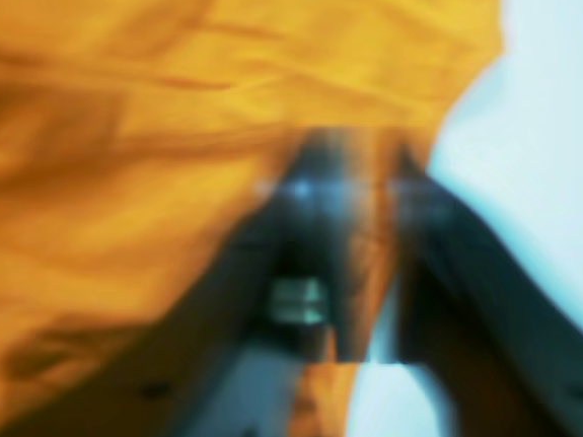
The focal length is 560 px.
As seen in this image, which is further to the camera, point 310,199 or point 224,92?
point 224,92

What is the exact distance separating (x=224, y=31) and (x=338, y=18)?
0.155ft

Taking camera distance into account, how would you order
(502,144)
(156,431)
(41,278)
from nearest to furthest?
1. (156,431)
2. (41,278)
3. (502,144)

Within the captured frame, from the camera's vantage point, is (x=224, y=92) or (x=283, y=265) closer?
(x=283, y=265)

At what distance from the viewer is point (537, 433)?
56 mm

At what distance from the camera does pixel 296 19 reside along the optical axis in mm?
203

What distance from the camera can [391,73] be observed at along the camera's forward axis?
223mm

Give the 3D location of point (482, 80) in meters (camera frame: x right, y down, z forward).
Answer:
(0.090, -0.065, 0.248)

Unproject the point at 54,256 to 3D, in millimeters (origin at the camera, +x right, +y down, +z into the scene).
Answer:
(-65, 10, 164)

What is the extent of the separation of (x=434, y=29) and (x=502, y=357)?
0.200 meters

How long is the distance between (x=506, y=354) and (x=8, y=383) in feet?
0.446

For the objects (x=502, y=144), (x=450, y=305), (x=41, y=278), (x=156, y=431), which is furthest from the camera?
(x=502, y=144)

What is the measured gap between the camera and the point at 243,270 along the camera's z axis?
0.264 ft

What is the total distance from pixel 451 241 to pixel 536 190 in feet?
0.687

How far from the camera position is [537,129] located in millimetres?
266

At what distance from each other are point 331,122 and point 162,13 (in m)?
0.069

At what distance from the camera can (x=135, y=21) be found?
0.178m

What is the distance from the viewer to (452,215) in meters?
0.087

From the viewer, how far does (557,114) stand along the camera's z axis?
0.273m

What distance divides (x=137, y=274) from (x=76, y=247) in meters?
0.018

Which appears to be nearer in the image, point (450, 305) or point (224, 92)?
point (450, 305)

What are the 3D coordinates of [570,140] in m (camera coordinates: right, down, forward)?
(0.149, -0.041, 0.278)

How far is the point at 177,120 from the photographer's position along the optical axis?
18.5 cm
